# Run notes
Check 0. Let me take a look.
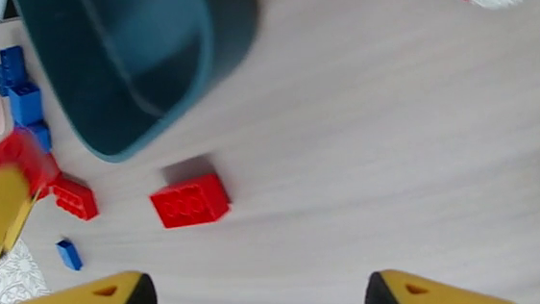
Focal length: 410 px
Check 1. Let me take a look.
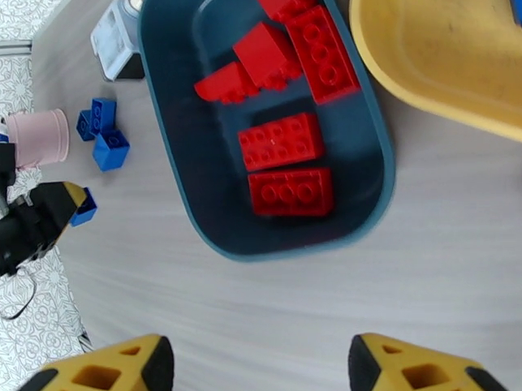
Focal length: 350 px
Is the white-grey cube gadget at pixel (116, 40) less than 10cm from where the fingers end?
no

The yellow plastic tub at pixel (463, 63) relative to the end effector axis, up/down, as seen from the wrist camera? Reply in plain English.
Roughly 6.9cm up.

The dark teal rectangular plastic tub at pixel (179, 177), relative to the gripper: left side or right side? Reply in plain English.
For the dark teal rectangular plastic tub at pixel (179, 177), it's left.

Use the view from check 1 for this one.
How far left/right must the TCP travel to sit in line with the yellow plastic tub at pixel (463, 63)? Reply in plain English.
Estimate: 12.9cm to the right.

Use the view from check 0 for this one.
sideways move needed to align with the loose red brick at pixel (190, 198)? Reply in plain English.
That's 5.8cm to the left.

